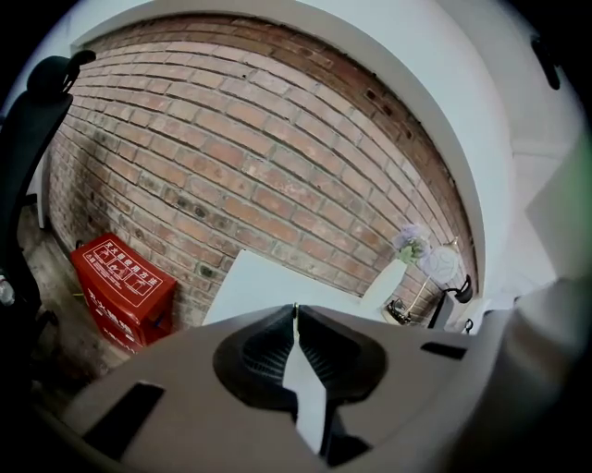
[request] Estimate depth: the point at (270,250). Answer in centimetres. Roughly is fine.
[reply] 41cm.
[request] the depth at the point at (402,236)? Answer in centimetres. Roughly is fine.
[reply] 37cm.
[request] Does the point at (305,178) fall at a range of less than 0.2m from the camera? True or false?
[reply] False.
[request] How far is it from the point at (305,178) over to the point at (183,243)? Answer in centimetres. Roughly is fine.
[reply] 41cm.
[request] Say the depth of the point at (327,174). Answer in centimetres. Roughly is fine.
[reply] 37cm.
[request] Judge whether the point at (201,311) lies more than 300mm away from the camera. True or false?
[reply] True.
